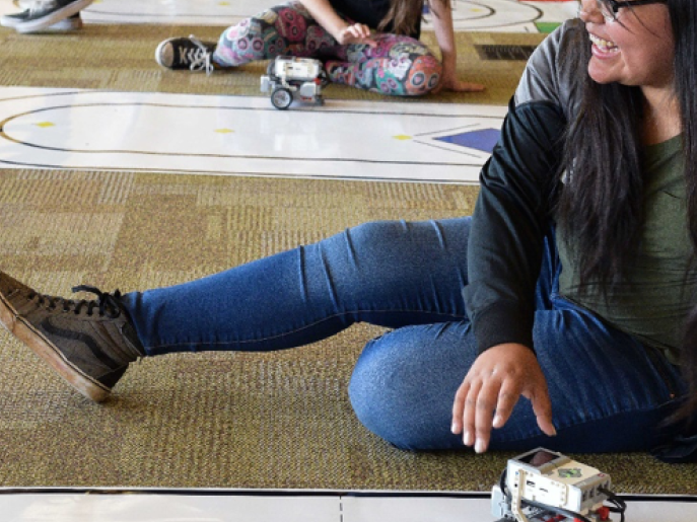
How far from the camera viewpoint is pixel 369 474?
168cm

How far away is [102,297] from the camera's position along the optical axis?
1761mm

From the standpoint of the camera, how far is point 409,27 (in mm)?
3404

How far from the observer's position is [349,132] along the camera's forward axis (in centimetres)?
314

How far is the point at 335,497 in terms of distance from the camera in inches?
64.0

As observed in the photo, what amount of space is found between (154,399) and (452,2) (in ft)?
10.4

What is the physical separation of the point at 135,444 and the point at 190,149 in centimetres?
131

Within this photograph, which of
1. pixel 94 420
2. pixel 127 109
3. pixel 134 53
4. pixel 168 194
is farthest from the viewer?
pixel 134 53

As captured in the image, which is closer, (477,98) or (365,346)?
(365,346)

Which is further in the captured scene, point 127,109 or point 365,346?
point 127,109

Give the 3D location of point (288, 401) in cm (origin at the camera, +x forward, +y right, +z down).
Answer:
(186, -8, 19)

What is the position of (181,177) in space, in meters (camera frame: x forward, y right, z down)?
(2.76, -0.34, -0.17)

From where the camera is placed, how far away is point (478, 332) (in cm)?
145

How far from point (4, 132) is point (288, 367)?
134cm

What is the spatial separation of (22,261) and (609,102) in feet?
3.88

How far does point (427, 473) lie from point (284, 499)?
187 millimetres

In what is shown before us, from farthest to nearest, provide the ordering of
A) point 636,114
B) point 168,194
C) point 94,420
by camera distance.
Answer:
point 168,194 > point 94,420 > point 636,114

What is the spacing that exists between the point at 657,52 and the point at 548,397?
1.28 ft

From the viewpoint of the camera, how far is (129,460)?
5.55 ft

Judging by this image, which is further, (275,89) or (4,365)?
(275,89)

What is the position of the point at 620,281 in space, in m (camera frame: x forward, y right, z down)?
(1.57, 0.32, 0.02)

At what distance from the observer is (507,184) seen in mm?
1557

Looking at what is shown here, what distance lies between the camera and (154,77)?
357 cm
